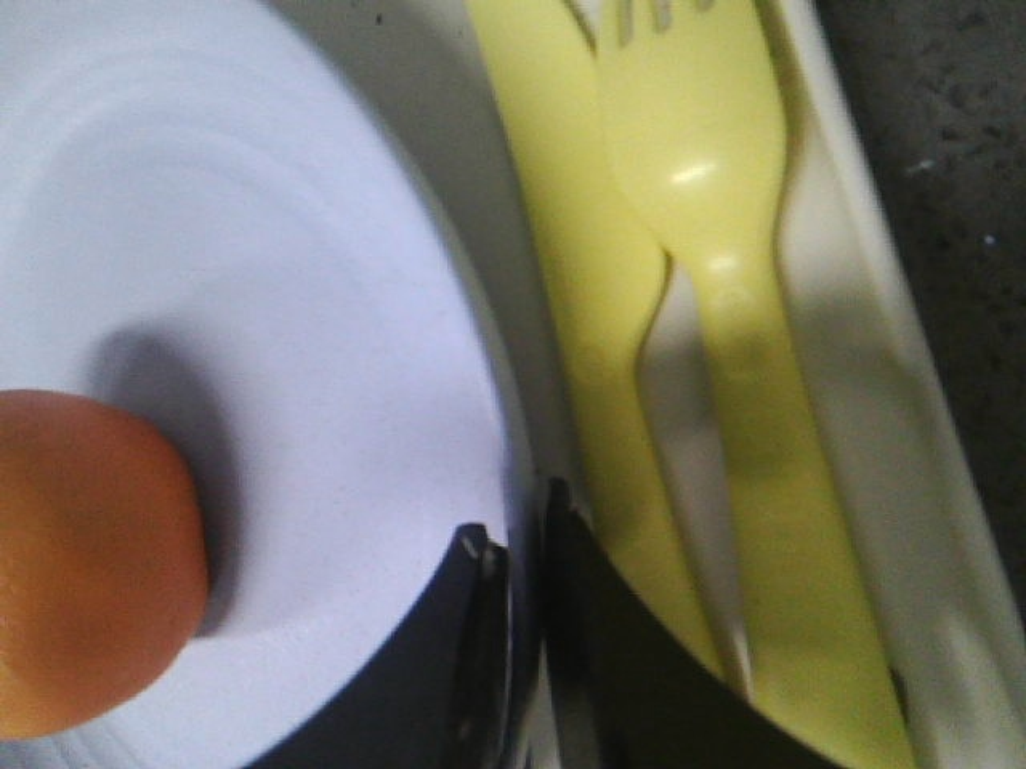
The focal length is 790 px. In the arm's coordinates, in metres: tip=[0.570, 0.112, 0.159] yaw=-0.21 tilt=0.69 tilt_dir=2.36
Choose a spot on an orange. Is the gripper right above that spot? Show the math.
Orange: pixel (80, 563)
Spot straight below the gripper: (528, 582)
Error right in the picture ≈ -0.081 m
Error up in the picture ≈ -0.002 m
Picture right, in the arm's axes = (cos(yaw), sin(yaw)) = (cos(-0.21), sin(-0.21)) = (0.978, -0.208)
Picture up, in the arm's axes = (-sin(yaw), cos(yaw)) = (0.208, 0.978)
Move = error right × picture right + error up × picture up = -0.081 × (0.978, -0.208) + (-0.002) × (0.208, 0.978) = (-0.080, 0.015) m
Goal = tip + move = (0.570, 0.112) + (-0.080, 0.015) = (0.490, 0.127) m
Length of the move = √((-0.080)² + 0.015²) = 0.081 m
Lined up (within 0.02 m)? 0.081 ≥ 0.02, so no
